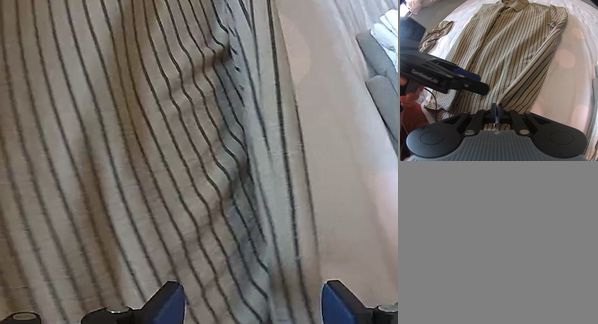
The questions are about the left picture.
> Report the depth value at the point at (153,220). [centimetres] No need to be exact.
23 centimetres.
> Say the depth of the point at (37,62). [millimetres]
233 millimetres.
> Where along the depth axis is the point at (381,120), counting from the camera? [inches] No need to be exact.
15 inches.
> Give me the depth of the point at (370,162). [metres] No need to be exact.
0.34 metres.
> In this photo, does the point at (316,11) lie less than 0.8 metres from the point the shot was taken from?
Yep.
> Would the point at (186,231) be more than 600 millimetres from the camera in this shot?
Nope.
